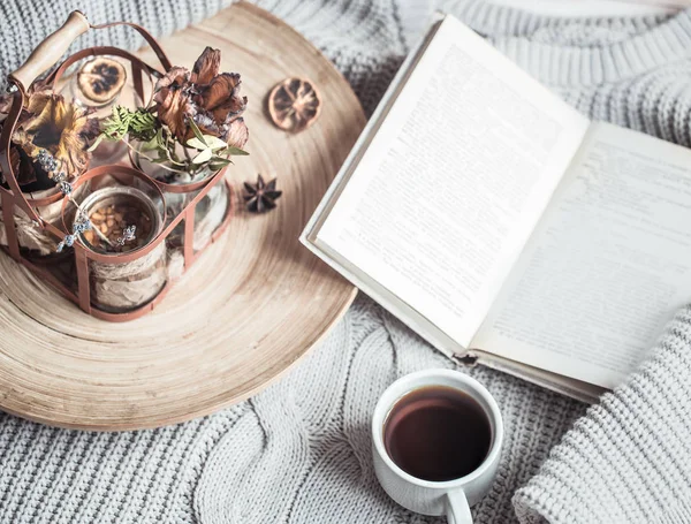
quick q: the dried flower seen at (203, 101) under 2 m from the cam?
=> Yes.
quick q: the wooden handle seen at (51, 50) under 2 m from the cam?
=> Yes.
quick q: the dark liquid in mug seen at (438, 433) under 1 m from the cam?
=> Yes.
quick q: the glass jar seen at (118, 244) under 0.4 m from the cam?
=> No.
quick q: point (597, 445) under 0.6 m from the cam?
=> No.
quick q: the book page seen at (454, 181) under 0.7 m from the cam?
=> No.
